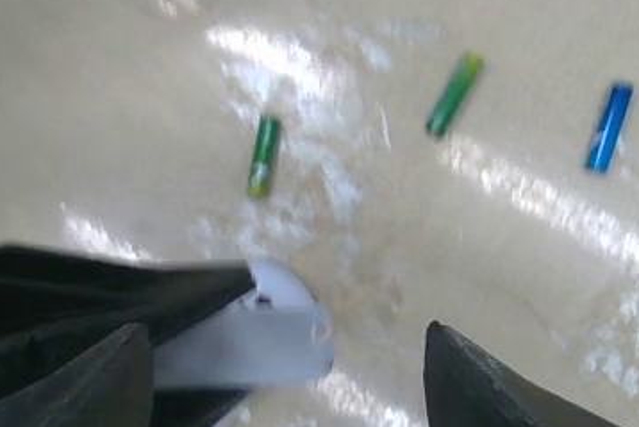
[request] In a selfie-style mirrored version of this photo, is the green battery at <468, 66> on the left side?
[reply] yes
[request] Suppose the green battery at <468, 66> gets carried past the blue battery at <620, 97> to its far side. Would it go left or right across the image?
[reply] right
